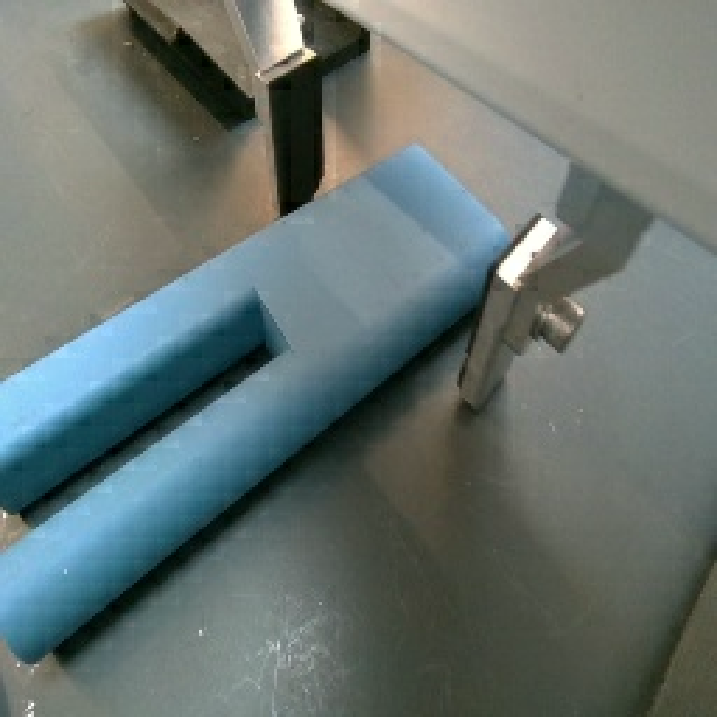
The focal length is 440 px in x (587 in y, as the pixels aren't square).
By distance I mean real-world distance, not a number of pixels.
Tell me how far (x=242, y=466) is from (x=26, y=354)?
86mm

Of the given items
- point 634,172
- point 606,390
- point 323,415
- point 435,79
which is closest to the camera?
point 634,172

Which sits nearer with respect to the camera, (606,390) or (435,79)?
(606,390)

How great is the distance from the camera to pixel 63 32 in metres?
0.237

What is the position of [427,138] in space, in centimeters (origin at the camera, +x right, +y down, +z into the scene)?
(3.5, -7.6, 19.8)

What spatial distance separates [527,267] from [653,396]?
0.214 feet

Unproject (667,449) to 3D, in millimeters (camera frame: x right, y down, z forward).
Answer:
(93, 19, 128)

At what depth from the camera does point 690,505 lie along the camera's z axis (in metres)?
0.120

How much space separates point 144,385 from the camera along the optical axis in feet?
0.384

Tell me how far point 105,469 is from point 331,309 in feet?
0.234

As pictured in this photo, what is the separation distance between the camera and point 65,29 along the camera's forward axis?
0.238 m

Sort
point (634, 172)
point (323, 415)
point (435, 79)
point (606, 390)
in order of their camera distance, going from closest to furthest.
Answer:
point (634, 172) < point (323, 415) < point (606, 390) < point (435, 79)

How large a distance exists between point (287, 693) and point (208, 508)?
1.43 inches

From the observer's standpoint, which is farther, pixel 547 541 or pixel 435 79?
pixel 435 79

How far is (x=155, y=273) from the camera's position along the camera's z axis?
15.6 centimetres

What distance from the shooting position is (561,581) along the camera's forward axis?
11.0cm

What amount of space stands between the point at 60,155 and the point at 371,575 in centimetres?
18.5

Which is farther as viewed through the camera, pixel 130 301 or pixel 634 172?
pixel 130 301

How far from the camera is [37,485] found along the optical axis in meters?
0.111

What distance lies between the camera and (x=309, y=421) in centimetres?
11.5

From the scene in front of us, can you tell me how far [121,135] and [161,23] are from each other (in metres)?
0.046

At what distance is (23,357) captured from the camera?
0.138 meters

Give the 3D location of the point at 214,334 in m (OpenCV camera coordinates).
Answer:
(-0.038, -0.006, 0.123)
